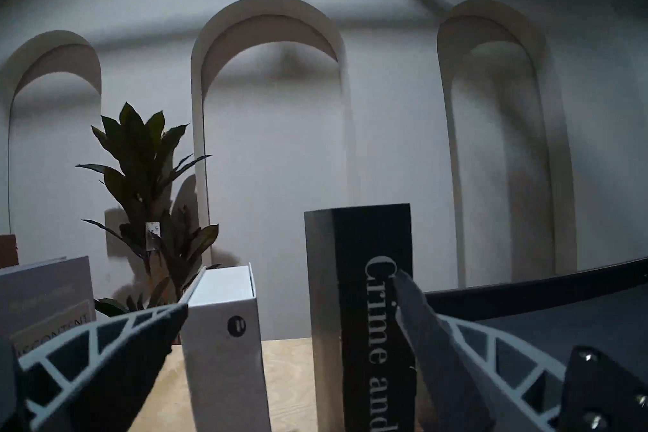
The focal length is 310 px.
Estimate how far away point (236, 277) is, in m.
0.262
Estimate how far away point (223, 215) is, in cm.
172.8
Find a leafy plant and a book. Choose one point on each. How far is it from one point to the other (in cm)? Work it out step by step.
Leafy plant: at (142, 148), depth ≈ 124.3 cm
Book: at (222, 331), depth ≈ 17.8 cm
Gap in the image plane ≈ 68.2 cm
Depth gap = 124.3 - 17.8 = 106.5 cm
Straight-line distance = sqrt(gap in the image plane^2 + depth gap^2) = sqrt(68.2^2 + 106.5^2) = 126.5 cm
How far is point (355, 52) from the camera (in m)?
1.528
